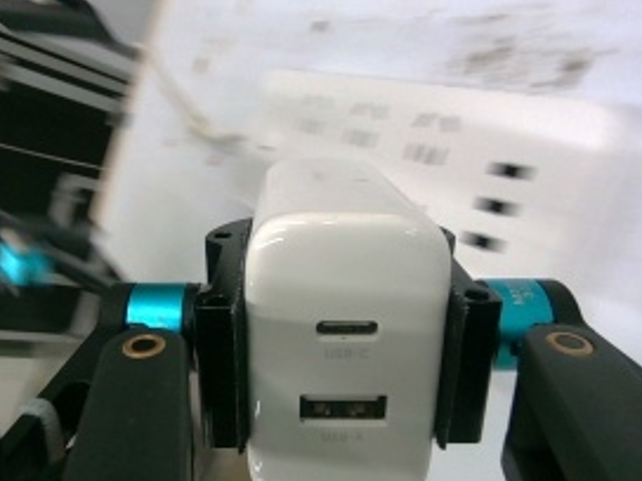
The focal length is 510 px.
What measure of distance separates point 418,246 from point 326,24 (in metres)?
0.29

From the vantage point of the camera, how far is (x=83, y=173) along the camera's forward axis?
180.5 cm

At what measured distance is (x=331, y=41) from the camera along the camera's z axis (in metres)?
0.33

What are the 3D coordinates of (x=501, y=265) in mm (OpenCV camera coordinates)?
(63, 9, 189)

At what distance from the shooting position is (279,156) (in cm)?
29.8

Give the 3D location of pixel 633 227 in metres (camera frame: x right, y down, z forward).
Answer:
(0.108, -0.005, 0.188)

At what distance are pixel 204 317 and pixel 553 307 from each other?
5.7 centimetres

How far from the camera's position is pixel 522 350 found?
76 millimetres

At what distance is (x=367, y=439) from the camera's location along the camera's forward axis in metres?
0.09

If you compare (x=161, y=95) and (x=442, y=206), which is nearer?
(x=442, y=206)

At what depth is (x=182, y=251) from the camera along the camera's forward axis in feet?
1.38

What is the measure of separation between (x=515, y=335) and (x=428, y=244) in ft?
0.08

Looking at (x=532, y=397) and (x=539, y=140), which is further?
(x=539, y=140)

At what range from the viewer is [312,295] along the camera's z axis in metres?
0.08

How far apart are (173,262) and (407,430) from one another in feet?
1.23

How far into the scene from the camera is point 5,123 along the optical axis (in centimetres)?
161.5

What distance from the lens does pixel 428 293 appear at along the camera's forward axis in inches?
3.13

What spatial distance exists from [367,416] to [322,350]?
0.01 metres

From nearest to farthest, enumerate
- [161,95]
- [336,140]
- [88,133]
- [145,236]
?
[336,140]
[145,236]
[161,95]
[88,133]

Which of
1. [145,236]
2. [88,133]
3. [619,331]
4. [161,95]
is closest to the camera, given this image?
[619,331]

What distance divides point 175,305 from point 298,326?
21 millimetres

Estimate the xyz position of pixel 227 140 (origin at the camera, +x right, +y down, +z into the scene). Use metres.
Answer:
(-0.073, -0.078, 0.394)

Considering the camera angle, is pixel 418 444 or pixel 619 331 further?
pixel 619 331
